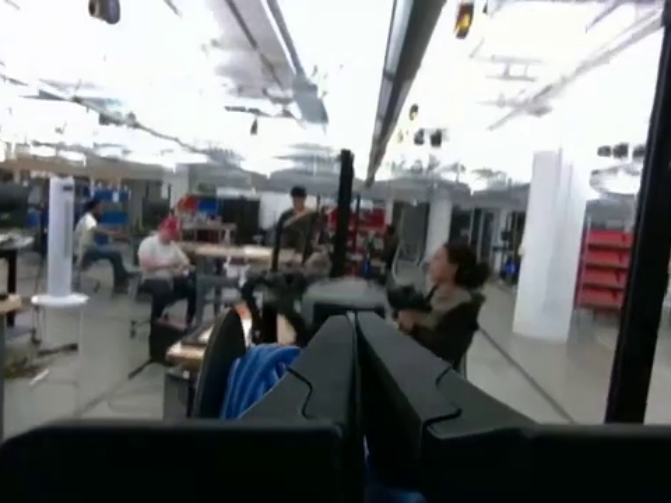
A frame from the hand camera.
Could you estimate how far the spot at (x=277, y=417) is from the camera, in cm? 6.0
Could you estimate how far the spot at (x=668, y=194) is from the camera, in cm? 58.9
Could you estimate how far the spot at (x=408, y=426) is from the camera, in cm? 6.7
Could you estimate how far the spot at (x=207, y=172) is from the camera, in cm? 532.2
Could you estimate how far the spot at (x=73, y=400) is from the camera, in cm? 299.3
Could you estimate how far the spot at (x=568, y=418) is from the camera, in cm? 353.1
